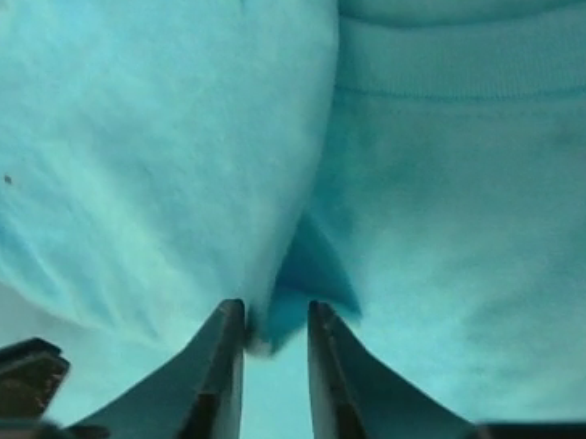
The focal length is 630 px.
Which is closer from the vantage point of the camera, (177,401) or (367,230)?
(177,401)

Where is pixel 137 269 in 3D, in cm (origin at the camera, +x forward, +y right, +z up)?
(20.3, -5.0, -1.6)

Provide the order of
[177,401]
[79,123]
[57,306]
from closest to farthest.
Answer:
[177,401] → [79,123] → [57,306]

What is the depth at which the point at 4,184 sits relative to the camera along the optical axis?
22.0cm

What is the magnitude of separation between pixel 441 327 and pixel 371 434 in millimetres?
103

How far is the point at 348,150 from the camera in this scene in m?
0.15

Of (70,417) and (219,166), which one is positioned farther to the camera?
(70,417)

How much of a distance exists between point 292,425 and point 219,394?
143 millimetres

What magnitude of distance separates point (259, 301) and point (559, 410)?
0.09 meters

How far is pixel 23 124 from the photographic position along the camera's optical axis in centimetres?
19.7

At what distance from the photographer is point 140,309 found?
0.21 m

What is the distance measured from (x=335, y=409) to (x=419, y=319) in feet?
0.30

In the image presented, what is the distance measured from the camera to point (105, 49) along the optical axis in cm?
16.4

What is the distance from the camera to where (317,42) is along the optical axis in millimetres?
134

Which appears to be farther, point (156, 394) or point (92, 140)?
point (92, 140)

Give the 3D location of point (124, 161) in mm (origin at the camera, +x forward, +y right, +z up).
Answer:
(183, -49, 17)

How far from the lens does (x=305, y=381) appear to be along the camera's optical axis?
0.21 metres

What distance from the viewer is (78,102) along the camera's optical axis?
17.9 centimetres

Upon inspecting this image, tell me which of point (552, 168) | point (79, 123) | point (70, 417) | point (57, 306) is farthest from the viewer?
point (70, 417)

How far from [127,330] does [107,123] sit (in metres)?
0.08

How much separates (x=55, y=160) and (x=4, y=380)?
0.265ft

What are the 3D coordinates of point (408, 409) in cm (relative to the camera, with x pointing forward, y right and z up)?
(8.4, 1.5, -2.5)

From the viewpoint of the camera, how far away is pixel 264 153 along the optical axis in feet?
0.51
